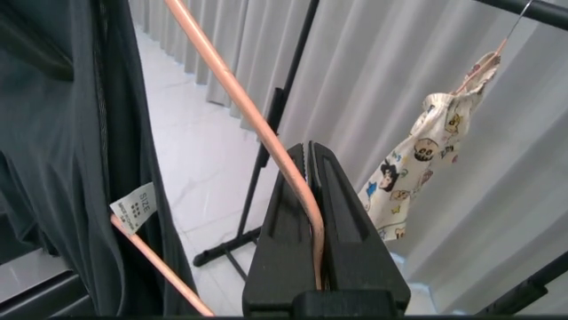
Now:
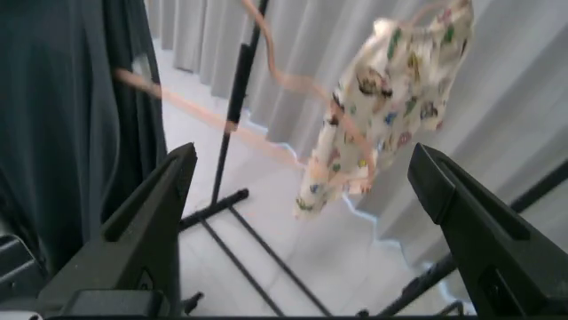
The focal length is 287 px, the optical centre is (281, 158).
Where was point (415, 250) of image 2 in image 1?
[445, 296]
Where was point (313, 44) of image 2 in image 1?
[341, 85]
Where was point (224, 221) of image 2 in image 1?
[247, 254]
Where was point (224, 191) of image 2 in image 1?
[249, 225]
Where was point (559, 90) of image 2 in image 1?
out of view
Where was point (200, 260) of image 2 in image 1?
[223, 293]
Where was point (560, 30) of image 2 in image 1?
out of view
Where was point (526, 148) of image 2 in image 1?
[564, 194]
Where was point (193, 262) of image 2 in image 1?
[217, 295]
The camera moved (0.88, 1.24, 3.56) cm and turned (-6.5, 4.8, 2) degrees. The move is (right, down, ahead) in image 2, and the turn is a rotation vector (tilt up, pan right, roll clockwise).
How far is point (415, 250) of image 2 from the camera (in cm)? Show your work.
Match in image 1: (445, 296)
Lens distortion: small
With the camera's turn undone = (445, 296) rotated by (6.5, -4.8, -2) degrees = (412, 248)
Shift in x = 412 - 415 = -3 px, too small to triangulate
Depth ≈ 125.6 cm
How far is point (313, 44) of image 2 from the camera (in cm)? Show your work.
Match in image 1: (341, 85)
Lens distortion: small
With the camera's turn undone = (341, 85) rotated by (6.5, -4.8, -2) degrees = (315, 49)
Shift in y = 49 - 44 = 5 px, too small to triangulate
Depth ≈ 134.2 cm
